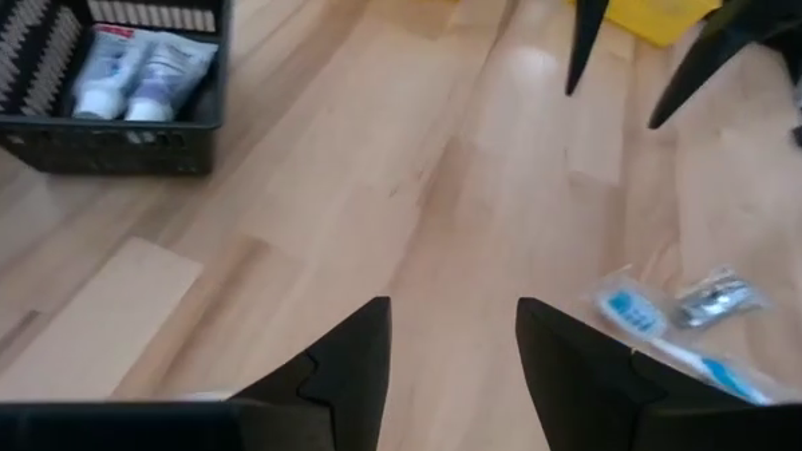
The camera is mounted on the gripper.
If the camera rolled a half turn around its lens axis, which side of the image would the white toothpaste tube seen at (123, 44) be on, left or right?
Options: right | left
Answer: right
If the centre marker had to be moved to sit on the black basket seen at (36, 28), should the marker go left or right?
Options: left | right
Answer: left
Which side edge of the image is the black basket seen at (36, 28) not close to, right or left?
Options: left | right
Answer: right
